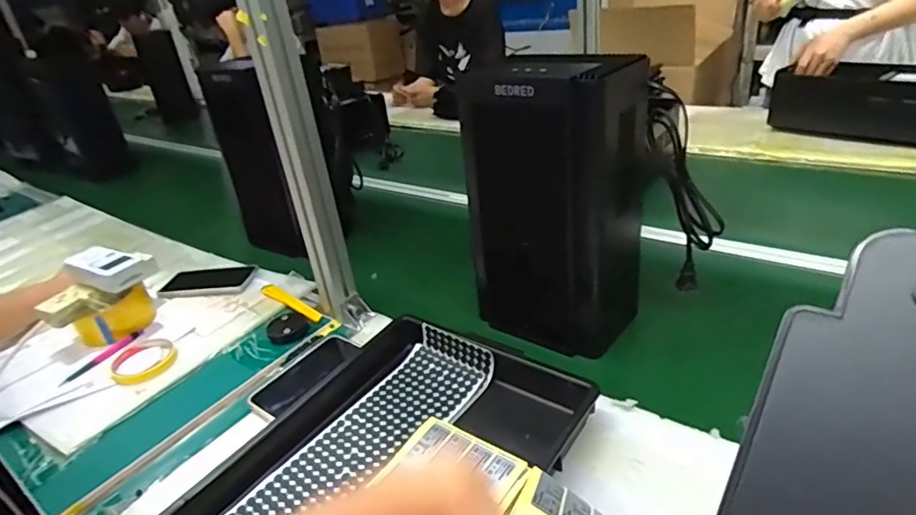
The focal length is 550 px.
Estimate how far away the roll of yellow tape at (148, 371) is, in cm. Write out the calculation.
Edge pixels: (111, 377), (174, 346)
True size: about 10.4 cm
Size in pixels = sqrt((174 - 111)^2 + (377 - 346)^2) = 70 px
Distance = focal length * true size / size in pixels = 550 * 10.4 / 70 = 81.7 cm
